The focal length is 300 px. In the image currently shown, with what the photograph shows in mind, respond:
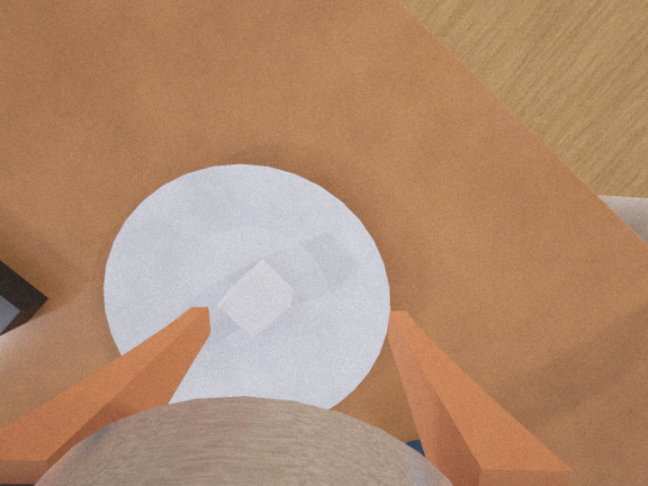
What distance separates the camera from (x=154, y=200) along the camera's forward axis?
244mm

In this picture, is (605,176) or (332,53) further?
(605,176)

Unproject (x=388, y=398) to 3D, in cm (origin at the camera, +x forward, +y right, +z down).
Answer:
(31.1, 6.8, 16.3)

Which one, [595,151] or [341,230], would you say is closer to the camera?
[341,230]

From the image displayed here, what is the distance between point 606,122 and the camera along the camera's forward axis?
86.9 centimetres

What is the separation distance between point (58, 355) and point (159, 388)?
30.1cm

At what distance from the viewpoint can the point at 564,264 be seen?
0.923ft

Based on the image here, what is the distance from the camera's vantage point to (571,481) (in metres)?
0.338

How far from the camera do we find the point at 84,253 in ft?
0.892

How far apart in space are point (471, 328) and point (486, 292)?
40 millimetres

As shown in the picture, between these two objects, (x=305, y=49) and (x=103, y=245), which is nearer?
(x=305, y=49)

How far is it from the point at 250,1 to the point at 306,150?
0.390 ft

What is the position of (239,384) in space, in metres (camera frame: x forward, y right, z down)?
(0.295, -0.084, 0.141)

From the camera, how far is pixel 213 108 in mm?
247

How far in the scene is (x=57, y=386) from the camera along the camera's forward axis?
30.2cm

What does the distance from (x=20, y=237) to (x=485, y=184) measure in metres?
0.421

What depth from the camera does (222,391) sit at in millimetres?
293
